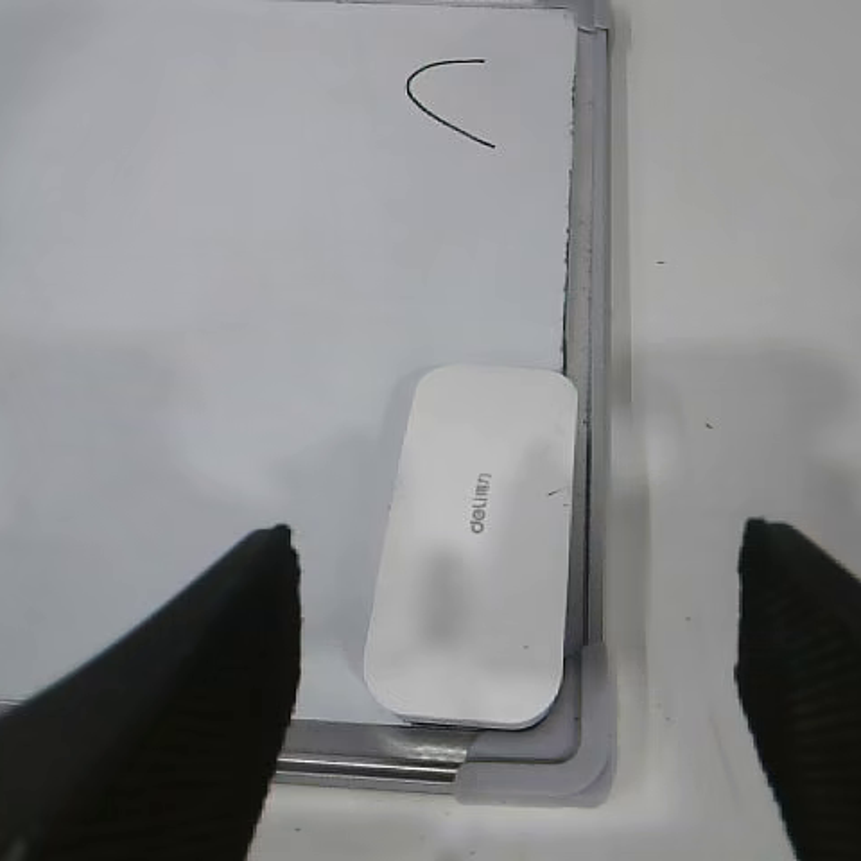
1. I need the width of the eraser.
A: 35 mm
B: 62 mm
B
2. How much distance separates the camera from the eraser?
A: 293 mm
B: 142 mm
A
